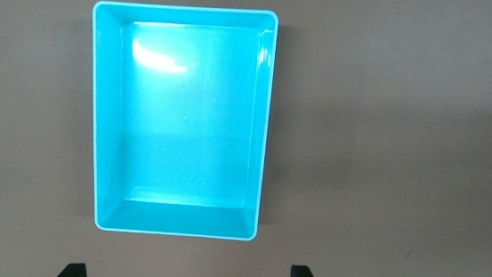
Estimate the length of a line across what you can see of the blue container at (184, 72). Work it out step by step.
Actual span ≈ 32.3 cm
Opposite edges: (173, 233), (186, 7)
Span in pixels = √((186 − 173)² + (233 − 7)²) = 226 px
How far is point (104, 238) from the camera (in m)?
0.630
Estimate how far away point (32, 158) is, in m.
0.598
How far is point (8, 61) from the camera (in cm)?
56.1
